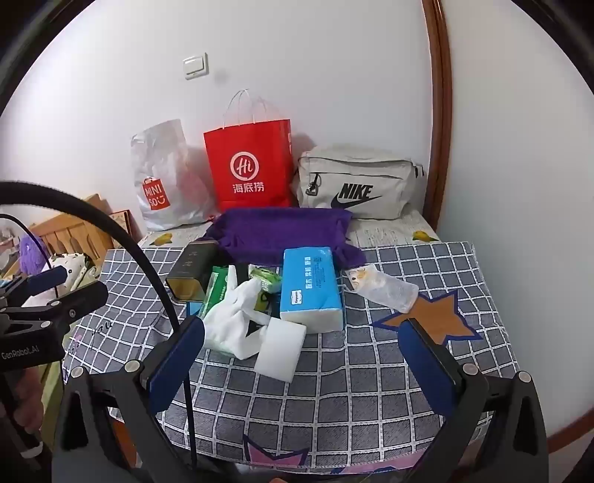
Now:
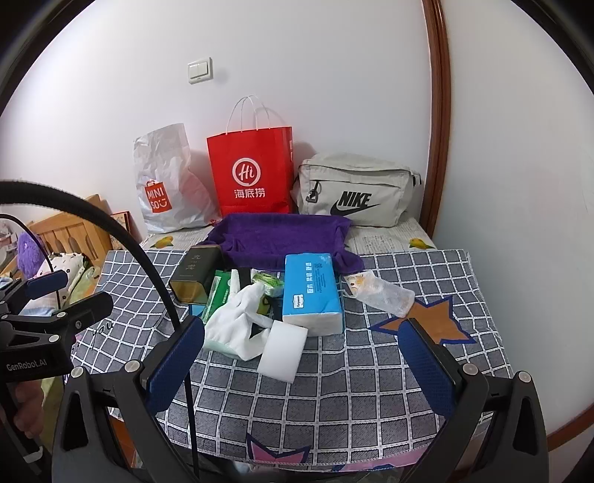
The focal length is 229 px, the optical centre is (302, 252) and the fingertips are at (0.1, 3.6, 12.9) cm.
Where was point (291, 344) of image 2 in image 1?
[289, 342]
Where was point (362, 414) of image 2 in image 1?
[362, 415]
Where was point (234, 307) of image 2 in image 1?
[231, 303]
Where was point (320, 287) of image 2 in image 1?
[319, 281]
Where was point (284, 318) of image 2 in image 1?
[281, 315]
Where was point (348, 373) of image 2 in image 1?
[348, 373]
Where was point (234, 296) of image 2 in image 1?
[231, 293]
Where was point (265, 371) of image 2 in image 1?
[263, 370]
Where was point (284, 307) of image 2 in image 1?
[282, 303]
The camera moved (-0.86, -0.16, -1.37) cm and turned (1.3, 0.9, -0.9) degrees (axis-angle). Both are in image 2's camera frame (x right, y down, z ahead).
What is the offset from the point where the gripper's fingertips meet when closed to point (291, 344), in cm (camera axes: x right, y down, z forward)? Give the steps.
In image 1: (289, 342)
Lens distortion: small
Corrected for the turn = (289, 342) rotated by (-1.3, -0.9, 0.9) degrees = (284, 348)
Shift in x = 284 − 291 = -7 px, too small to triangulate
Depth by eye ≈ 29.1 cm
Right of the camera ≈ -1.4 cm
Down from the camera ≈ 12.4 cm
Offset = (right, down, depth) − fingertips = (-1.4, 12.4, 29.1) − (0.1, 3.6, 12.9) = (-1.5, 8.8, 16.2) cm
Between the fingers? no
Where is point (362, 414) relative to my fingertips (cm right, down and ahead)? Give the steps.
In image 1: (362, 415)
Lens distortion: too large to triangulate
Depth by eye ≈ 22.9 cm
Right of the camera ≈ 7.6 cm
Down from the camera ≈ 20.4 cm
Offset = (right, down, depth) − fingertips = (7.6, 20.4, 22.9) − (0.1, 3.6, 12.9) = (7.5, 16.8, 10.0) cm
Between the fingers? no
